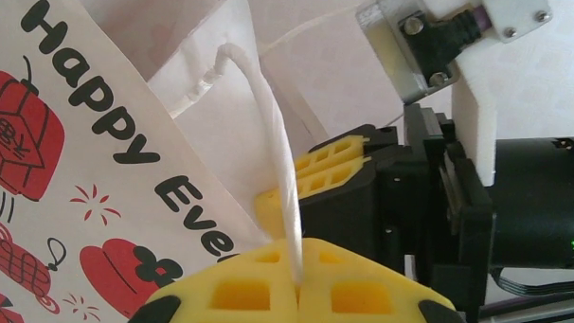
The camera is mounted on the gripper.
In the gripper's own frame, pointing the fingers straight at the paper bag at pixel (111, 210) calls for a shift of 0.082 meters left and 0.031 meters down.
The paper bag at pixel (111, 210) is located 0.103 meters from the end effector's fingertips.
